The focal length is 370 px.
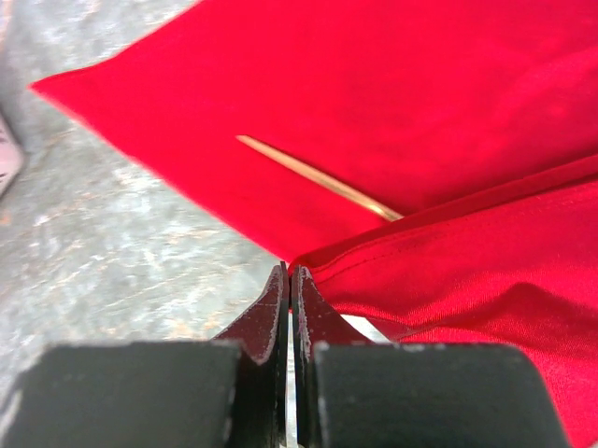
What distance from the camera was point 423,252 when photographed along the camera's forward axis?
0.176 metres

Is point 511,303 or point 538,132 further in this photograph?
point 538,132

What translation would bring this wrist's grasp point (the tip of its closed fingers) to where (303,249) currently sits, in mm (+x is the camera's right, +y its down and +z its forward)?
(6, -5, 89)

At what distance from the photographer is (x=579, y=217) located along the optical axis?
6.31 inches

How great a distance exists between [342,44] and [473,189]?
0.379 feet

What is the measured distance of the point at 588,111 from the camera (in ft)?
0.578

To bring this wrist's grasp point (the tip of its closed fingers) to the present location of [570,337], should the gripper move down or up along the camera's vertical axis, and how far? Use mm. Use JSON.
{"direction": "down", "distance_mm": 28}

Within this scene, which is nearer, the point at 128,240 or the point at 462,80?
the point at 462,80

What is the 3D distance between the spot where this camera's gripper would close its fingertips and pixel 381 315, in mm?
56

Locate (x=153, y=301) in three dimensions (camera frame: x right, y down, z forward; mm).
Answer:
(-117, 62, 297)

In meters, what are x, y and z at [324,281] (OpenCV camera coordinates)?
(0.014, 0.030, 0.193)

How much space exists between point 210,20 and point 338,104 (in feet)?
0.374

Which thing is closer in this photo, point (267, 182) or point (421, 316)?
point (421, 316)

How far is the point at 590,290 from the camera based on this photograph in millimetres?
152

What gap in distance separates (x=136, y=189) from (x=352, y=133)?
181mm

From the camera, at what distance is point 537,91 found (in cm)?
18.4

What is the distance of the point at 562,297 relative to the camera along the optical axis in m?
0.156

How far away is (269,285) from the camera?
121mm

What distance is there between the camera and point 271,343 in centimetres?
7.5

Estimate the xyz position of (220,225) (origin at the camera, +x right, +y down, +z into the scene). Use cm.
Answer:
(-5.6, 0.0, 26.6)

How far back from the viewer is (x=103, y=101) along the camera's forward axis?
28.3 cm

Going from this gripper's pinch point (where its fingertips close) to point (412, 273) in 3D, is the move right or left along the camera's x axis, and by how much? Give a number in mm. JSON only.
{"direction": "right", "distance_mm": 57}

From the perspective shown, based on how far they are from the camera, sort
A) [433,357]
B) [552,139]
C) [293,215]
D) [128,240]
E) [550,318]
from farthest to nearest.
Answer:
[128,240], [293,215], [552,139], [550,318], [433,357]

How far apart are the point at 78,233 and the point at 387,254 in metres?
0.281

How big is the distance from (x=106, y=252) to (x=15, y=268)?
0.133 m

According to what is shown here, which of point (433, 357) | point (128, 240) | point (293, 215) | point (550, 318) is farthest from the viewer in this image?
point (128, 240)

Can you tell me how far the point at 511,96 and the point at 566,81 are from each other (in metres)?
0.024
